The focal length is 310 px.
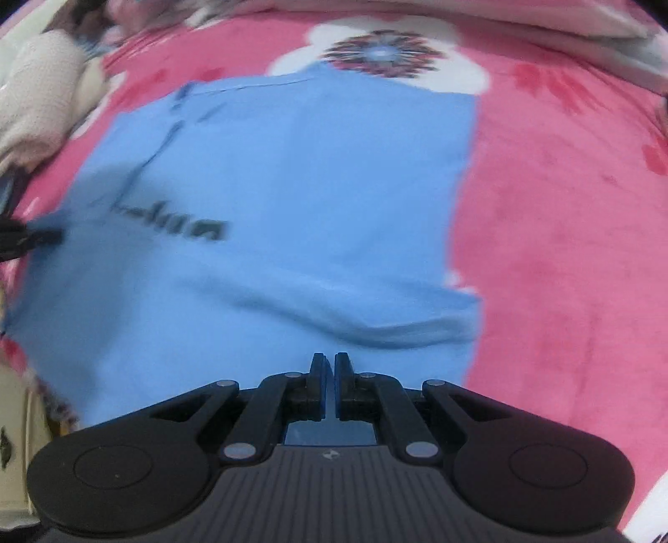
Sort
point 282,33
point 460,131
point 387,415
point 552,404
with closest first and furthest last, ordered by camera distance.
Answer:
point 387,415 → point 552,404 → point 460,131 → point 282,33

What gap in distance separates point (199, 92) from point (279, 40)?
11.8 centimetres

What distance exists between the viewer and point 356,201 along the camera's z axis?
0.199m

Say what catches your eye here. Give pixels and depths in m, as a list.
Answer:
- shirt [292, 166]: 0.220 m

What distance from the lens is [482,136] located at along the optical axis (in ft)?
0.654

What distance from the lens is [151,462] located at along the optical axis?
0.047 m

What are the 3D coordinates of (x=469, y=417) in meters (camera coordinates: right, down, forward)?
(0.033, 0.032, 0.067)

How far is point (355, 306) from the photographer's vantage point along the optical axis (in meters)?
0.173

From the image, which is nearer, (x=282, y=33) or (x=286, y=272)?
(x=286, y=272)

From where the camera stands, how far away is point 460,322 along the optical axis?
0.163 meters

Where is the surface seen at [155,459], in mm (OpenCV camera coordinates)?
(-36, 35, 48)

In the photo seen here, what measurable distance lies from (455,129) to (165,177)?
0.843ft

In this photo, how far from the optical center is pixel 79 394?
0.667 feet

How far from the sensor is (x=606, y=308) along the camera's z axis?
145 millimetres

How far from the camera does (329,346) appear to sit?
175 millimetres

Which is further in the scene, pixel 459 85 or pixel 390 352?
pixel 459 85

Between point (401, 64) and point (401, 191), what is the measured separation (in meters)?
0.158

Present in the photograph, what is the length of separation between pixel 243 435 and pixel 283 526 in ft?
0.085
